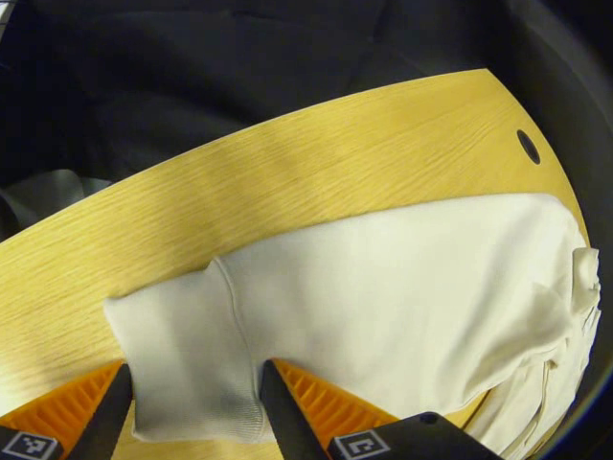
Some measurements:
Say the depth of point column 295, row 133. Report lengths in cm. About 17.2 centimetres
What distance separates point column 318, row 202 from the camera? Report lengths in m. About 0.167 metres
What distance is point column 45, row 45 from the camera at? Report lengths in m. About 0.330 metres
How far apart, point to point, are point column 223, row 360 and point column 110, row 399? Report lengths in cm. About 5.7 centimetres
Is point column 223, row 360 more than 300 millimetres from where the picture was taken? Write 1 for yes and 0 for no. 0
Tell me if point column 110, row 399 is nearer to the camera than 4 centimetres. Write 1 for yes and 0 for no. 0
